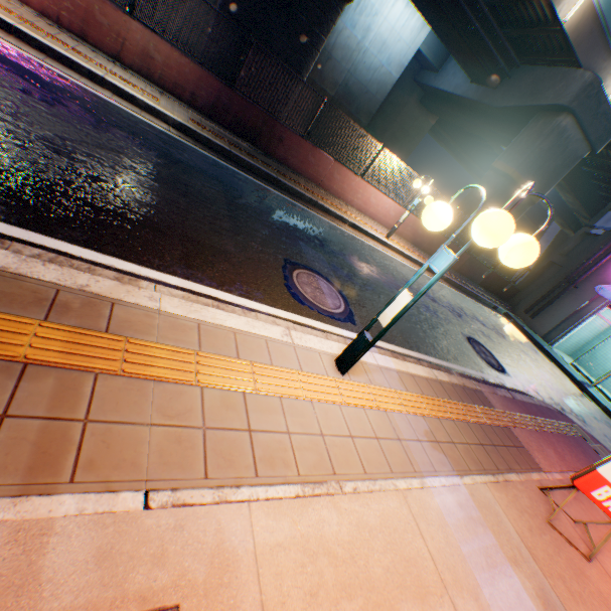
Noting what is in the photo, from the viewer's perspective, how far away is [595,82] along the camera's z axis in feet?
43.2

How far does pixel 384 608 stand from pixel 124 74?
10232 millimetres

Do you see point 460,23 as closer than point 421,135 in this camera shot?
Yes

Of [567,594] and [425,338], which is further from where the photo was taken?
[425,338]

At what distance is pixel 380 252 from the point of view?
10.5 metres

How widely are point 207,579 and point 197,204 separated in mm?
4804

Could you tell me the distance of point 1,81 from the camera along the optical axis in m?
4.49

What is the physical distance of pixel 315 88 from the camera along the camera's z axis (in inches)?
753

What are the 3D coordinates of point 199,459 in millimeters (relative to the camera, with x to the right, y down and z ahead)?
(-649, 948, 1989)

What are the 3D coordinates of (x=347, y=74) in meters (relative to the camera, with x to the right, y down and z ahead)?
(2.52, -13.67, 19.10)

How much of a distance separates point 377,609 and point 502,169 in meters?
18.5

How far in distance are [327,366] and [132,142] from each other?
16.7ft

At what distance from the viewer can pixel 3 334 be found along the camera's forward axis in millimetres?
1879

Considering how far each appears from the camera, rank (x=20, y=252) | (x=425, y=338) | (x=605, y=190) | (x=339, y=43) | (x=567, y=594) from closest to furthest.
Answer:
(x=20, y=252)
(x=567, y=594)
(x=425, y=338)
(x=339, y=43)
(x=605, y=190)

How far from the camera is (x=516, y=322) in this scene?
1588cm

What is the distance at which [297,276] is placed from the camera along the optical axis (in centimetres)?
534

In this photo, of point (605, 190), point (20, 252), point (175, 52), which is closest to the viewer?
point (20, 252)

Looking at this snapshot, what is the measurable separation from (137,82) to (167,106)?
939mm

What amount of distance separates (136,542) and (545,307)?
1973 cm

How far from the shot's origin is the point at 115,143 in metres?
5.09

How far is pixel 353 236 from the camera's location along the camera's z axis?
996 cm

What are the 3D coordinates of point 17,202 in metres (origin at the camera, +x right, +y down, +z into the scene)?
(-2.64, -0.94, 3.00)

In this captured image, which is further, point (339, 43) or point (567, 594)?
point (339, 43)
